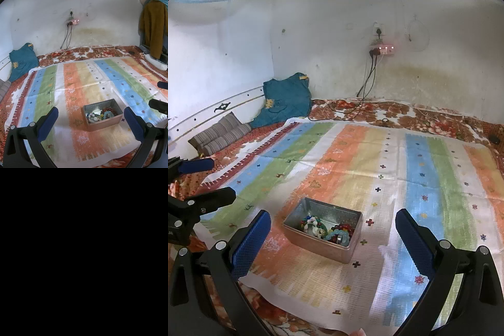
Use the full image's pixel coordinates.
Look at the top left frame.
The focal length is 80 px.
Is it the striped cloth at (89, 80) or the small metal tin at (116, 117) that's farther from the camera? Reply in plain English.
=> Of the striped cloth at (89, 80) and the small metal tin at (116, 117), the one farther from the camera is the striped cloth.
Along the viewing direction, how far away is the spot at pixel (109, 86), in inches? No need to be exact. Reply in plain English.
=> The camera is separated from the spot at pixel (109, 86) by 20 in.
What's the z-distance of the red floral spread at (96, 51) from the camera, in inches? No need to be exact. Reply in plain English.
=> The camera sees the red floral spread at (96, 51) at a depth of 39 in.
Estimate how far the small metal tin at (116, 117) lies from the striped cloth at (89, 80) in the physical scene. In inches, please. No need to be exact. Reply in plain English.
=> The actual distance between the striped cloth at (89, 80) and the small metal tin at (116, 117) is close to 13 in.
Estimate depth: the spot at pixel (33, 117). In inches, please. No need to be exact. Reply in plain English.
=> Measured from the camera, the spot at pixel (33, 117) is 13 in away.
